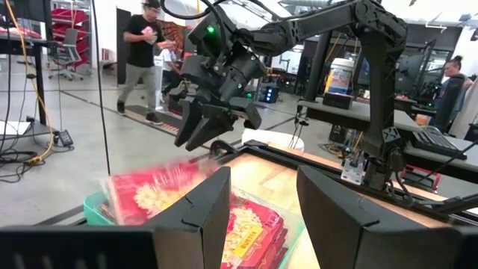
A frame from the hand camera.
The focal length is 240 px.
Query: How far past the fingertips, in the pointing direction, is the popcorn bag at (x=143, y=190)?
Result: 0.21 m
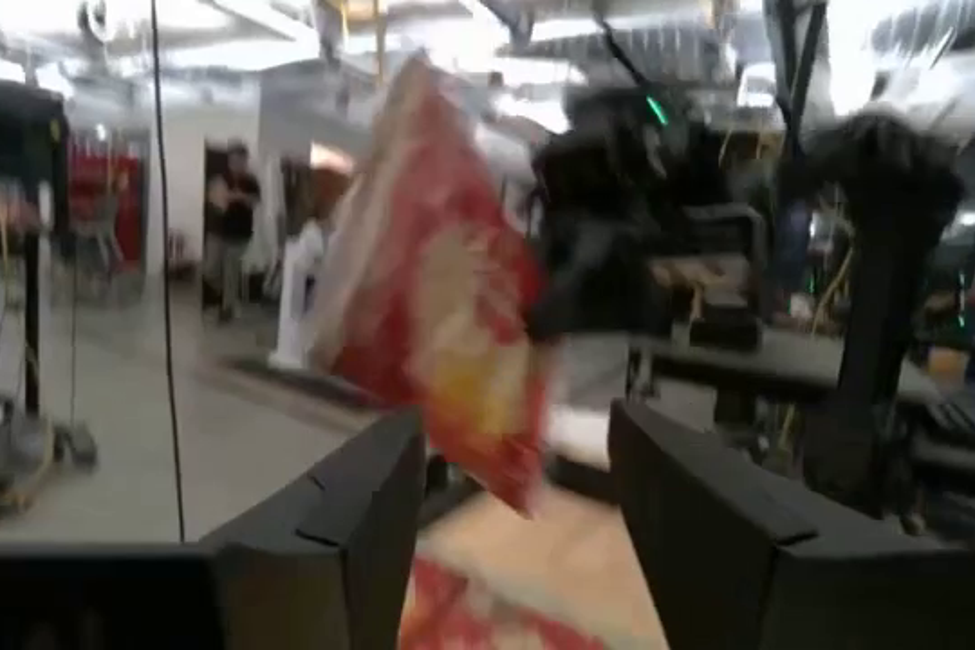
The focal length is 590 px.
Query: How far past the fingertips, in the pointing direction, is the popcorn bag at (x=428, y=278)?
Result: 0.09 m
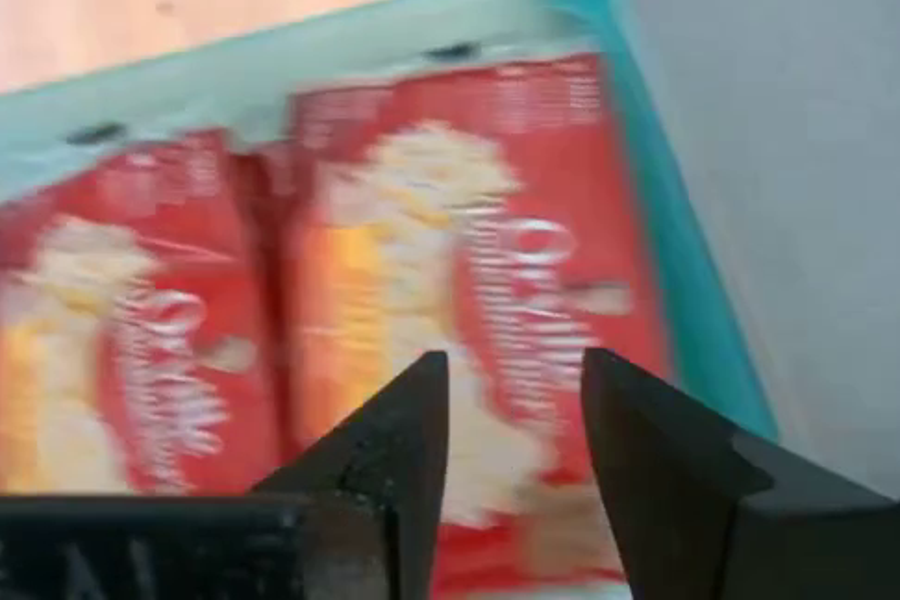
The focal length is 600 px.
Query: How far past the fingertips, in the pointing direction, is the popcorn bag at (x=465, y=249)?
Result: 0.07 m
